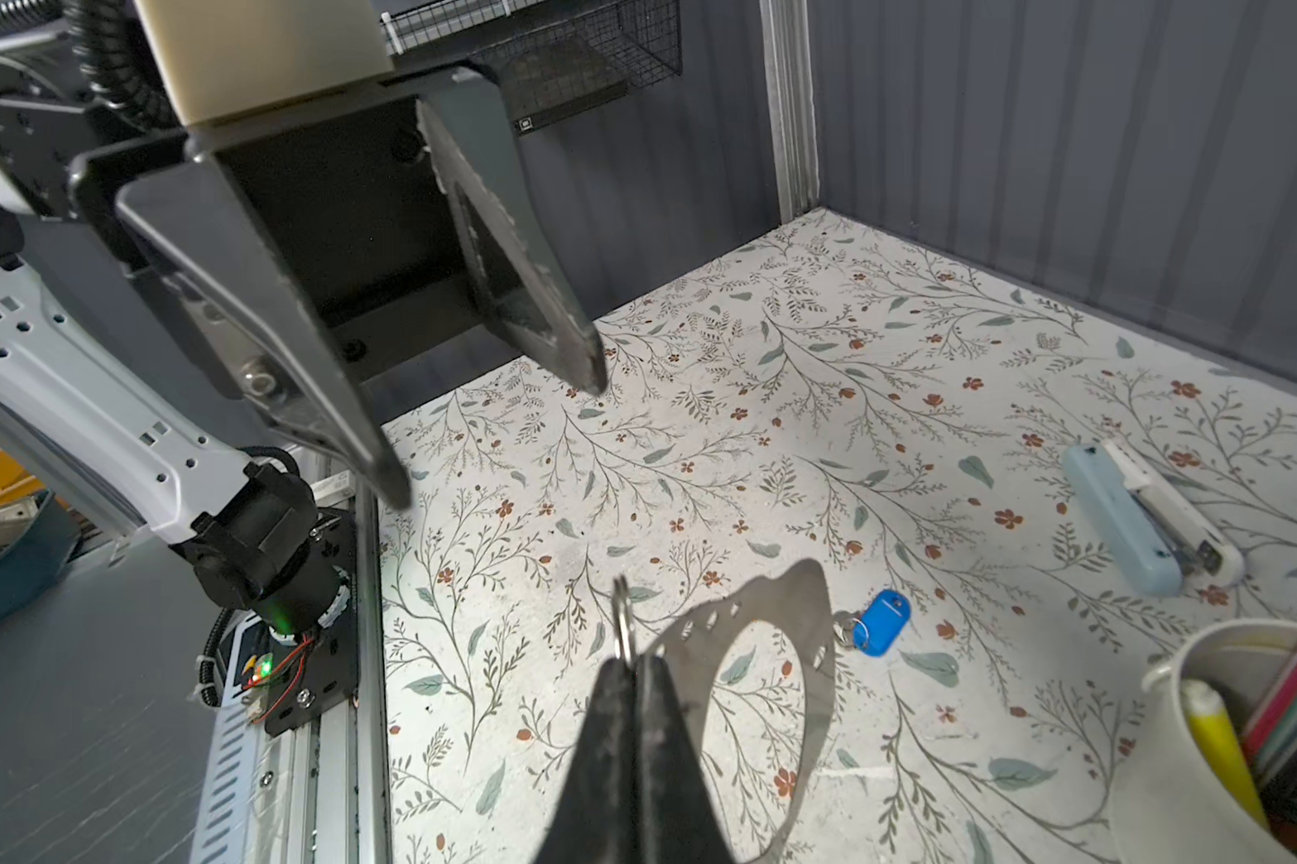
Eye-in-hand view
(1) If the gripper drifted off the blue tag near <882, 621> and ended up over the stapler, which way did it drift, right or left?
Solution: right
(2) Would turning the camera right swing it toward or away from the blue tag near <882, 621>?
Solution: toward
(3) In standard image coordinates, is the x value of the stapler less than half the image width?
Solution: no
